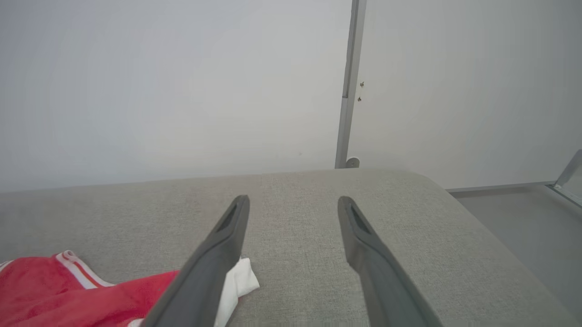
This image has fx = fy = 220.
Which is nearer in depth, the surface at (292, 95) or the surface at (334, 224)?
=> The surface at (334, 224).
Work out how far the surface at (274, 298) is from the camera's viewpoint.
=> About 8.7 inches.
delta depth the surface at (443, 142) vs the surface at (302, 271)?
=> About 17.1 inches.
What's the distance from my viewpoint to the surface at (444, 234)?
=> About 11.9 inches.
